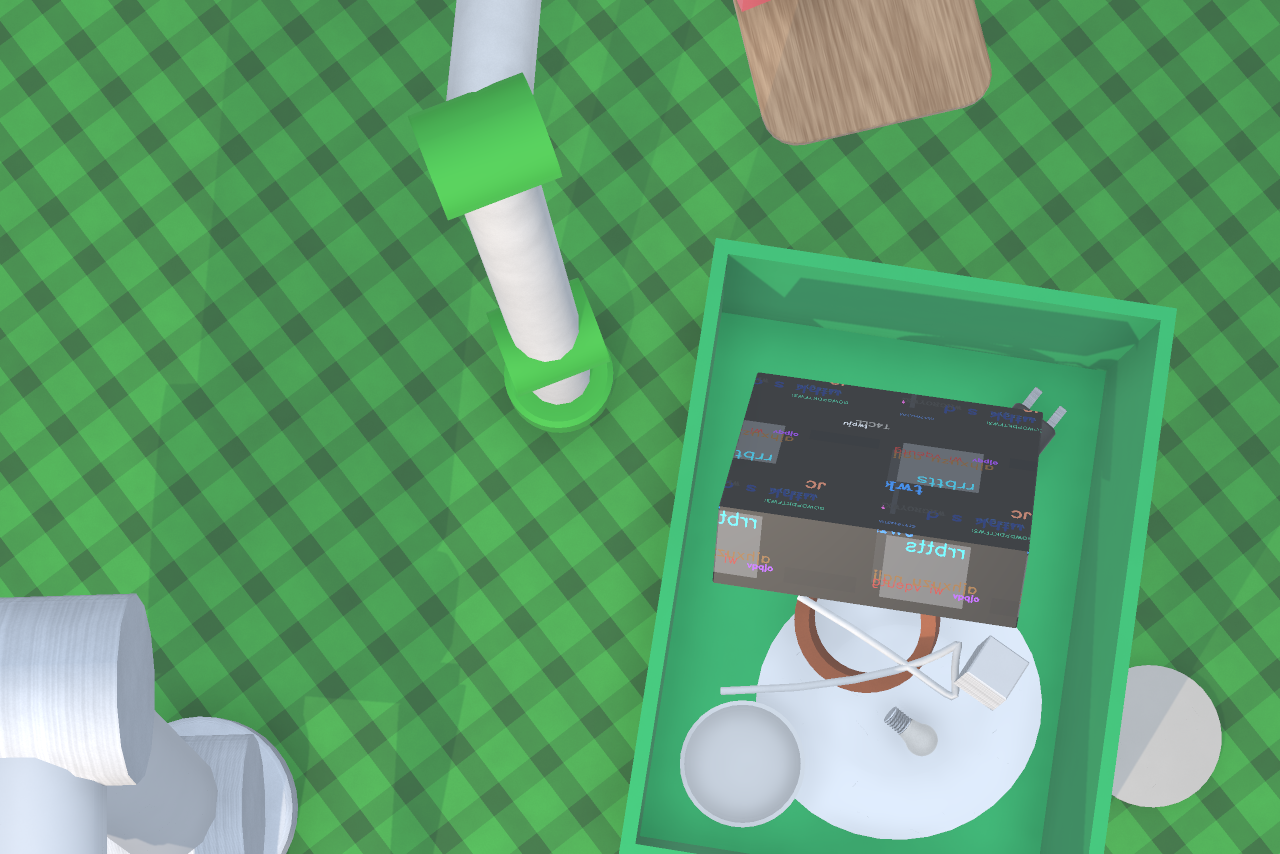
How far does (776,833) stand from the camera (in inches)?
73.77

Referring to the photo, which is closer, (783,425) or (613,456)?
(783,425)

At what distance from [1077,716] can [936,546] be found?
0.227m

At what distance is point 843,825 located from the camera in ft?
6.041

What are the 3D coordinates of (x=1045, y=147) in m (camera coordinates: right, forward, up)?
(0.298, 1.939, 0.205)

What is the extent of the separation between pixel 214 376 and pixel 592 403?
280 millimetres

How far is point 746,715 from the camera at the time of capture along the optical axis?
182.3 centimetres

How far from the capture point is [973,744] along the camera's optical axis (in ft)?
6.010

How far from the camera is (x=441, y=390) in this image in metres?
1.921

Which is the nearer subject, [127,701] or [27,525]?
[127,701]

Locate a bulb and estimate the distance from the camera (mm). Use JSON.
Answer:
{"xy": [912, 732], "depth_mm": 1814}

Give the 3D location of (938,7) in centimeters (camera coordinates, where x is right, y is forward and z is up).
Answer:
(21.0, 185.9, 29.5)

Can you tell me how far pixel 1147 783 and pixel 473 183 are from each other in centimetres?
77.2

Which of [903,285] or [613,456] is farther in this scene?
[613,456]

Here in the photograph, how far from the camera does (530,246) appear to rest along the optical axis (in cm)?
149.5

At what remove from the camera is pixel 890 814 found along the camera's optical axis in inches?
72.46

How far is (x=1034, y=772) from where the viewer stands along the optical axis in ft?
6.158

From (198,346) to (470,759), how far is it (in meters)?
0.360
